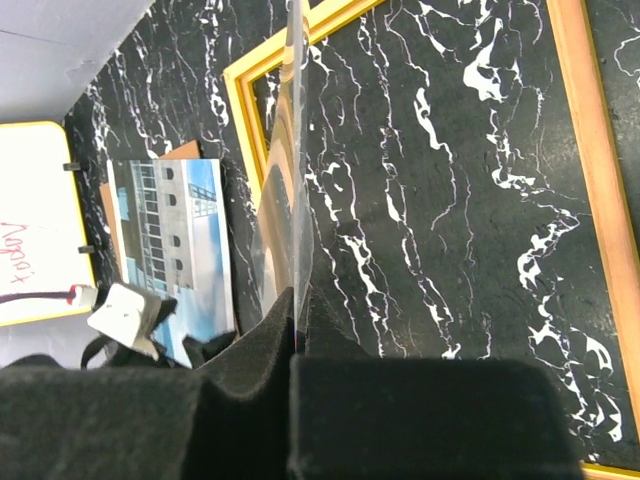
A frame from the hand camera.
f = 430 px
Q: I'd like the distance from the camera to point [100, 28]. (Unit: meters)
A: 0.608 meters.
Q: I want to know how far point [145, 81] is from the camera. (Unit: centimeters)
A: 62.0 centimeters.
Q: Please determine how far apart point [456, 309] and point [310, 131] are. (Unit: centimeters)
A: 22.4 centimeters.
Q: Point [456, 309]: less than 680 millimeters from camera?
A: Yes.
